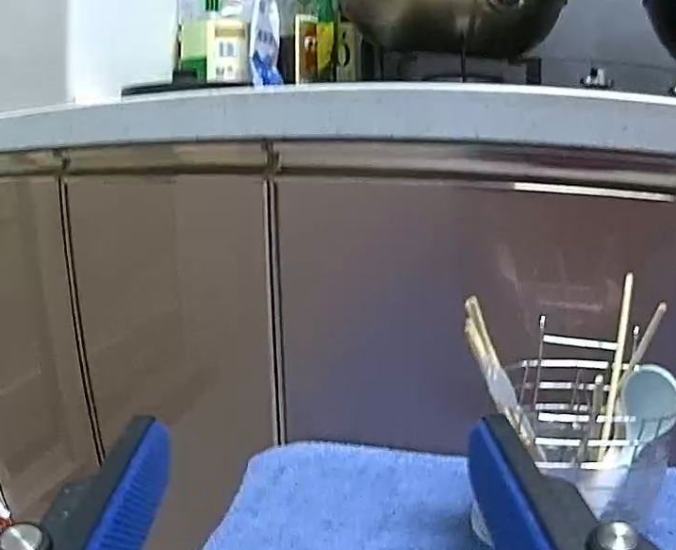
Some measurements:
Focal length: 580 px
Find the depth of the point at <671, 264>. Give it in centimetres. The camera is 43.6 cm from the point at <671, 264>.
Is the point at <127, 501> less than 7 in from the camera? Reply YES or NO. YES
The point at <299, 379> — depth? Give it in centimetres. I'd say 56.7 cm.
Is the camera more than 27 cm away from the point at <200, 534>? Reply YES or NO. YES
